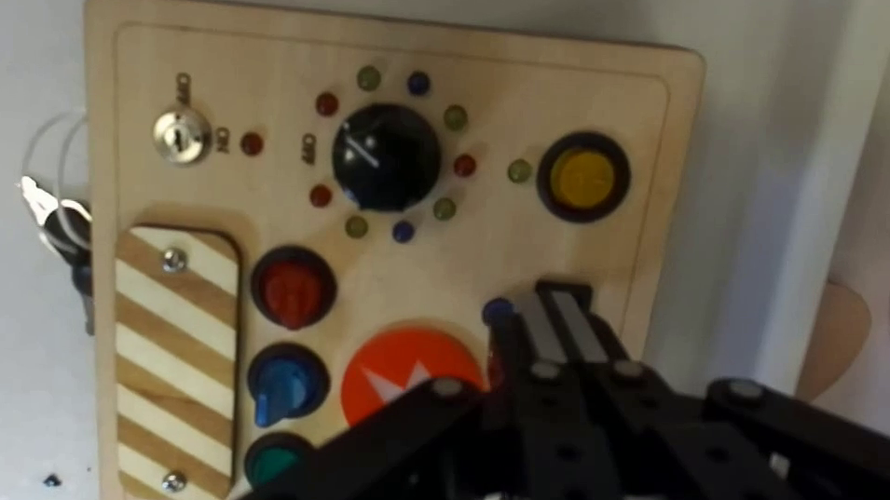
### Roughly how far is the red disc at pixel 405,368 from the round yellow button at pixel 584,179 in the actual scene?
2.7 inches

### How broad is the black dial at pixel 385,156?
1.0 inches

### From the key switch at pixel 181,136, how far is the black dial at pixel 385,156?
2.0 inches

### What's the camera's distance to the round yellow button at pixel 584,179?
6.7 inches

